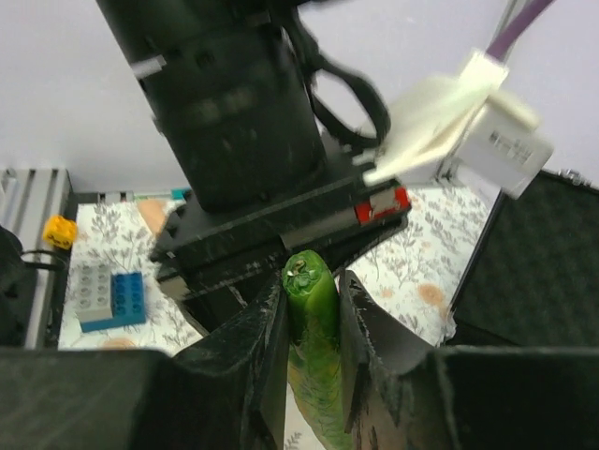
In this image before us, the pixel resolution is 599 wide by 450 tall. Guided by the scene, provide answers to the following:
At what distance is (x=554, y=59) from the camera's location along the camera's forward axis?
0.63 m

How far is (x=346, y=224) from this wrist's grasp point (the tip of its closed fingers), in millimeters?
24

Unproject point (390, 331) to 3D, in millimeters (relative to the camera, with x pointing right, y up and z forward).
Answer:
(20, -23, 86)

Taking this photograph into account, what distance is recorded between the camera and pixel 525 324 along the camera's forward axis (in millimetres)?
465

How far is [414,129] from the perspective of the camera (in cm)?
16.0

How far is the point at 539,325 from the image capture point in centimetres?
46.1

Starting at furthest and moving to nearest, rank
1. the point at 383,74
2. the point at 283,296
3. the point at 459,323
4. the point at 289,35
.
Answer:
1. the point at 383,74
2. the point at 459,323
3. the point at 289,35
4. the point at 283,296

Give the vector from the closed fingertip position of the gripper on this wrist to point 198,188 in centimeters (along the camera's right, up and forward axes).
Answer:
(-4.4, 3.4, 0.6)

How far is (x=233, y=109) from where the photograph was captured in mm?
137

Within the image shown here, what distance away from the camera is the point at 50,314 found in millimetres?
452

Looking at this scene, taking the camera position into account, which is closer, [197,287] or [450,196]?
[197,287]

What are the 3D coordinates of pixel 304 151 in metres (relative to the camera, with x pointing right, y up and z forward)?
(0.002, 0.027, 0.152)

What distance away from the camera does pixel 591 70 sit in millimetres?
575

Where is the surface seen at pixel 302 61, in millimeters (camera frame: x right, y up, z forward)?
(1, 61, 152)

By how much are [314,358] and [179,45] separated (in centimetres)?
10.7

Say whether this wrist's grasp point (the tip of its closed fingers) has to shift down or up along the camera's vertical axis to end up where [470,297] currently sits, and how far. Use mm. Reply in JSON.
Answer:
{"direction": "down", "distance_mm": 67}

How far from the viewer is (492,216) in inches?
18.16

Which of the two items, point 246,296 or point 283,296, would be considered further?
point 246,296

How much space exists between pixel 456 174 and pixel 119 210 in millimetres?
661

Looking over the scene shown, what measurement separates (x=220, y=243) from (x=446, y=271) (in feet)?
1.75

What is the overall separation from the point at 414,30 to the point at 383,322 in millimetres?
681

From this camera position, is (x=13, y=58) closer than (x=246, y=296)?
No

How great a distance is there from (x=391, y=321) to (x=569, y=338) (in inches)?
18.89

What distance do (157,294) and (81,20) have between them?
0.36 metres

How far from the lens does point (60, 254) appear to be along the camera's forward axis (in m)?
0.52

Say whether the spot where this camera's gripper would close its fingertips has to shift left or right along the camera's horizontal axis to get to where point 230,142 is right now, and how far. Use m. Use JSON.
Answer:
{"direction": "left", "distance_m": 0.029}

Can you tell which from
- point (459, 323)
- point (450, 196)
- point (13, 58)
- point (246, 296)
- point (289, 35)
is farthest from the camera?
point (450, 196)
